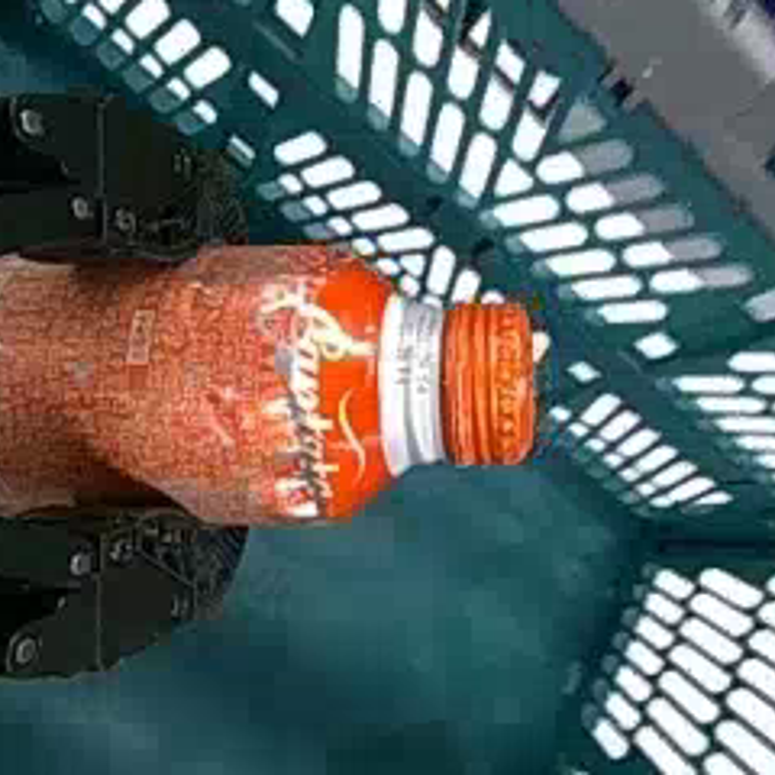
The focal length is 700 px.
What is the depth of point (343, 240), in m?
0.319
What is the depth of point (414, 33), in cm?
20.4
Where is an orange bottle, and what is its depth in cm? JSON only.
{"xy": [247, 385], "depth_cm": 13.4}
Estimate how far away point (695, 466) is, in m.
0.324
